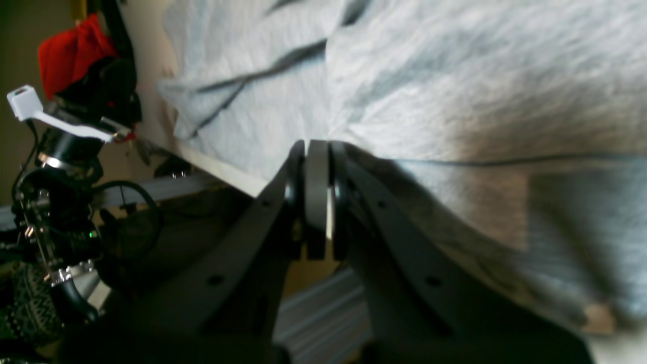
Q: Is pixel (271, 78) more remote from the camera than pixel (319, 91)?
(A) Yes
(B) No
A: (A) Yes
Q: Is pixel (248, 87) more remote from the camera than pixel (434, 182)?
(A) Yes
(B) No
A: (A) Yes
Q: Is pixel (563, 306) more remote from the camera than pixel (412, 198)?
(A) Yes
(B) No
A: (B) No
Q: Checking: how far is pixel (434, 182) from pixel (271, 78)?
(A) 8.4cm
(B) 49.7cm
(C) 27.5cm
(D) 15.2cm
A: (D) 15.2cm
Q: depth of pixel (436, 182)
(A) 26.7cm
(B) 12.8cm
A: (B) 12.8cm
